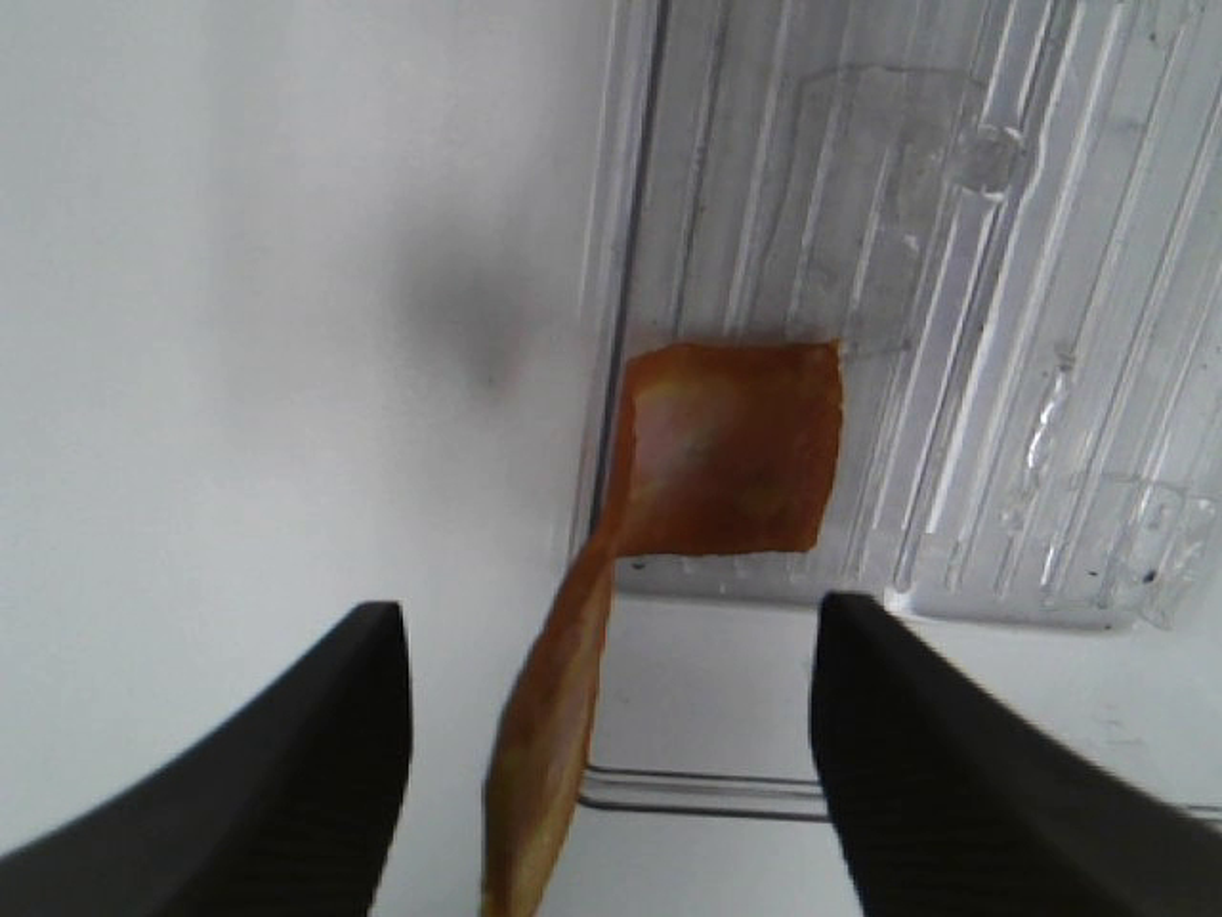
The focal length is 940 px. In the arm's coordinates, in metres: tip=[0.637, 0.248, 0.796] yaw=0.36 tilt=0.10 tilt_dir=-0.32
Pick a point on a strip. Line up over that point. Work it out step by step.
Strip: pixel (726, 449)
Where the gripper would land: (577, 440)
Error right in the image ≈ 0.027 m
Error up in the image ≈ 0.001 m
Image right, in the arm's axes = (cos(yaw), sin(yaw)) = (cos(0.36), sin(0.36)) = (0.936, 0.352)
Image up, in the arm's axes = (-sin(yaw), cos(yaw)) = (-0.352, 0.936)
Move = error right × image right + error up × image up = 0.027 × (0.936, 0.352) + 0.001 × (-0.352, 0.936) = (0.025, 0.010) m
Goal = tip + move = (0.637, 0.248) + (0.025, 0.010) = (0.662, 0.258) m
Length of the move = √(0.025² + 0.010²) = 0.027 m
Already lined up (within 0.02 m)? 0.027 ≥ 0.02, so no
